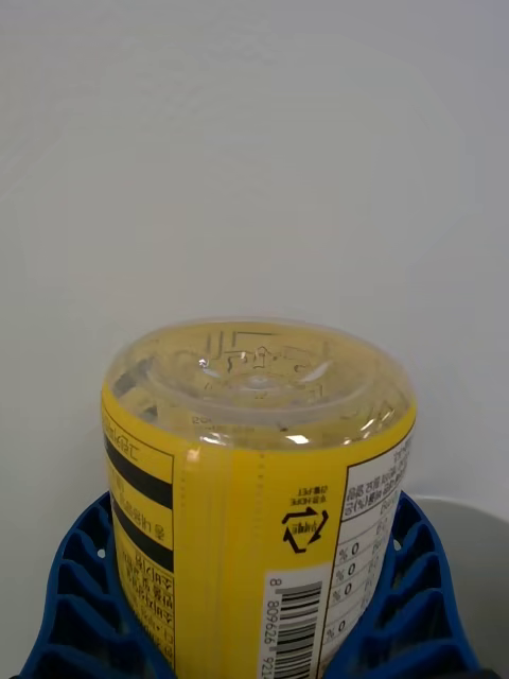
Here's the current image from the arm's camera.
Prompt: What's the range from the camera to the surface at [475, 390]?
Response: 34.4 cm

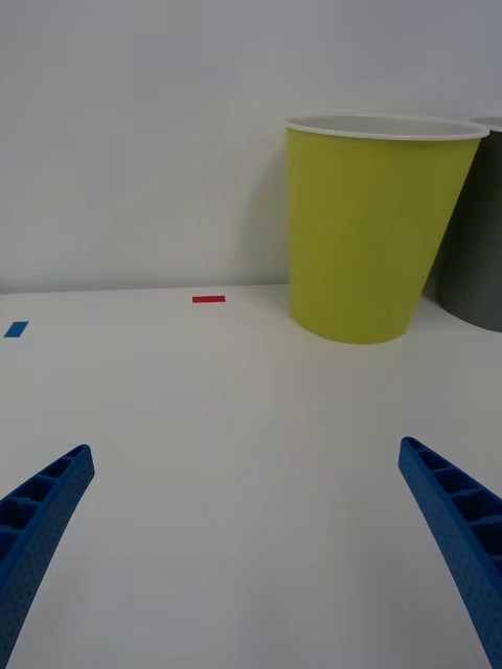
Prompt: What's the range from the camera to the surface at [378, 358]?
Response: 46.9 cm

